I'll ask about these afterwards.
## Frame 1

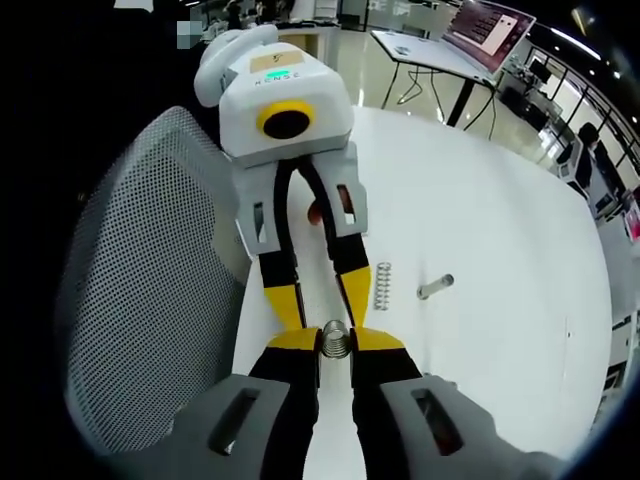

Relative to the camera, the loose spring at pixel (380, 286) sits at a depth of 22.5 centimeters.
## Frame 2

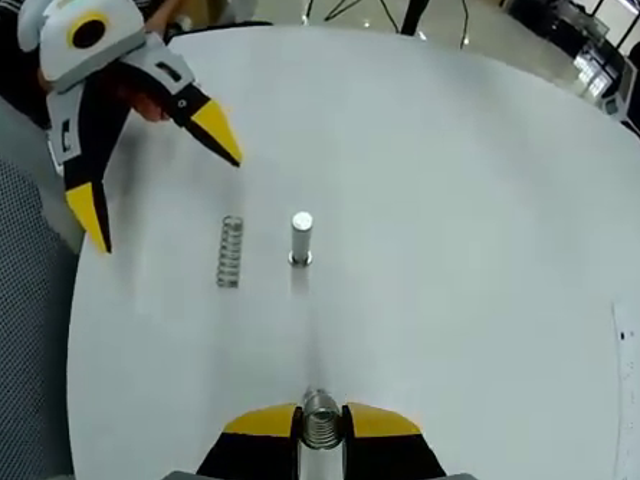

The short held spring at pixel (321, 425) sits 10.2 centimeters from the camera.
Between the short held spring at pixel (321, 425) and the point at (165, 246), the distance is 18.5 centimeters.
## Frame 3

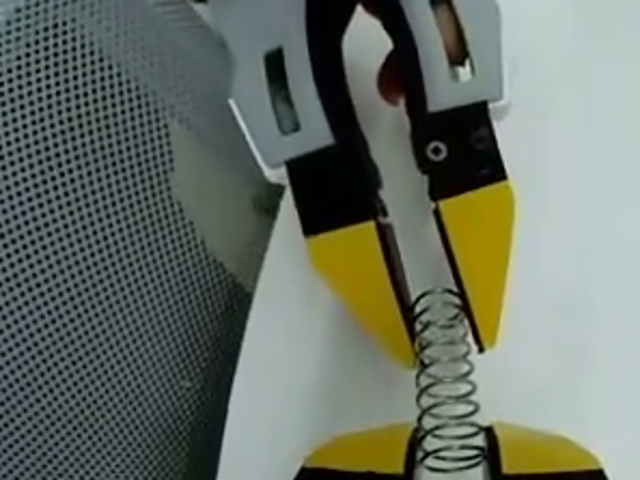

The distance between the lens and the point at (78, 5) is 15.1 centimeters.
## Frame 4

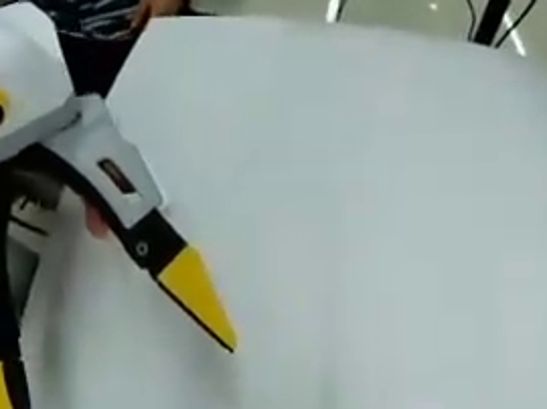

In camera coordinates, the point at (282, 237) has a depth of 27.5 centimeters.
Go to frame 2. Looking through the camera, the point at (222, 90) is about 30.7 centimeters away.
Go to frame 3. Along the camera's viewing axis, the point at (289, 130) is 12.7 centimeters out.
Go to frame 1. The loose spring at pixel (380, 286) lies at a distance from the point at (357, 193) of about 12.8 centimeters.
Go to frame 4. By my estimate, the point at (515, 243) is 27.1 centimeters from the camera.
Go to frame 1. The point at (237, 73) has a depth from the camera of 7.1 centimeters.
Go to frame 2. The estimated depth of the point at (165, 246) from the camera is 22.2 centimeters.
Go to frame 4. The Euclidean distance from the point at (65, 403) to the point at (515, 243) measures 31.6 centimeters.
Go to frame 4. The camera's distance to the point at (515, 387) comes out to 21.3 centimeters.
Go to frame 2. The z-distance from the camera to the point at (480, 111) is 33.8 centimeters.
